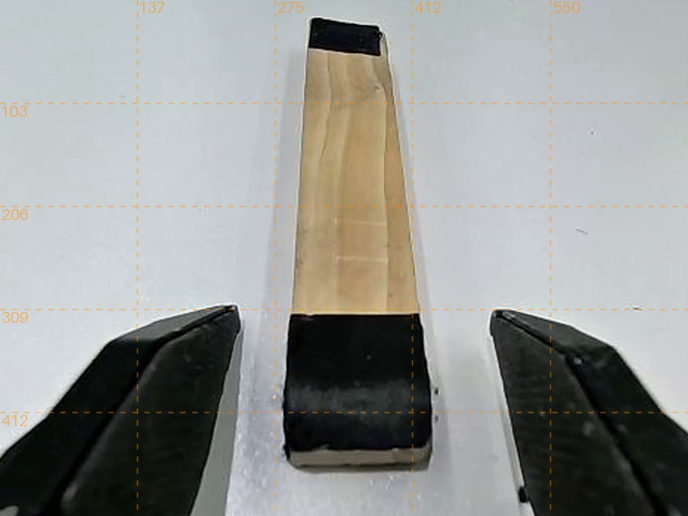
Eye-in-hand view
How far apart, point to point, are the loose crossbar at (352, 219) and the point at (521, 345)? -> Straight-line distance, the loose crossbar at (352, 219) to the point at (521, 345): 4.6cm.
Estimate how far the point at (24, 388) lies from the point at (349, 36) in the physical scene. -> The point at (24, 388) lies at a distance from the point at (349, 36) of about 12.2cm.
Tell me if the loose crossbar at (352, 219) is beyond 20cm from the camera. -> No.
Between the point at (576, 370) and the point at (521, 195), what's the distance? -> Measured point to point, the point at (576, 370) and the point at (521, 195) are 7.2cm apart.
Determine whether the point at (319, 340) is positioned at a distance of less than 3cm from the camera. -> No.
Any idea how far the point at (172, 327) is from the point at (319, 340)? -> The real-world distance between the point at (172, 327) and the point at (319, 340) is approximately 2.7cm.
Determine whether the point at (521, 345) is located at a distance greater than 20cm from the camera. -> No.
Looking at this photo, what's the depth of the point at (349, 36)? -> From the lens, the point at (349, 36) is about 14.1cm away.
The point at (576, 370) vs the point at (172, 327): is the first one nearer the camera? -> Yes.
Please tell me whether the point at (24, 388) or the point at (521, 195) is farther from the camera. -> Given the point at (24, 388) and the point at (521, 195), the farther one from the lens is the point at (521, 195).
